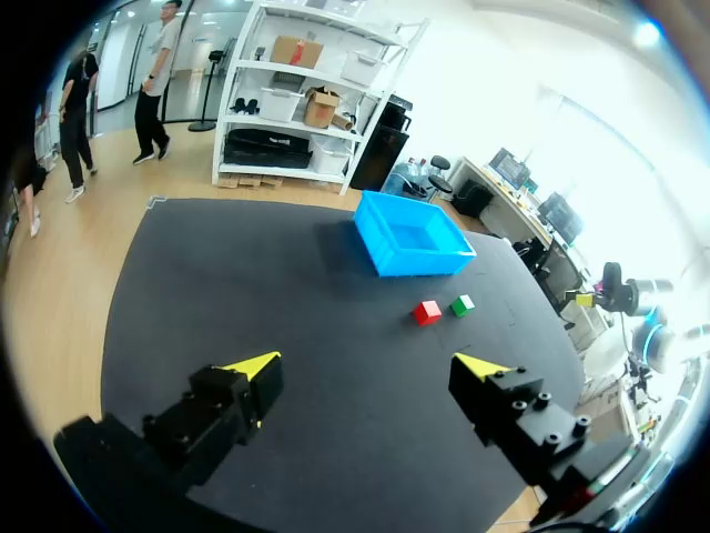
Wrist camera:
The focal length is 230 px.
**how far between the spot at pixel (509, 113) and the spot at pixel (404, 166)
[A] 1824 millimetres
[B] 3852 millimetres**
[A]

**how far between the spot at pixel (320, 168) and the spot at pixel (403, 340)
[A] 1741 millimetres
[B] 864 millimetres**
[A]

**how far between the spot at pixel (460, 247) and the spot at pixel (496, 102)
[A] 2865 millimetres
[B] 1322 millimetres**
[A]

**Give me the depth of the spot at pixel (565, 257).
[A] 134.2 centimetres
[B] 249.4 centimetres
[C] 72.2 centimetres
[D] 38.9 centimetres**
[A]

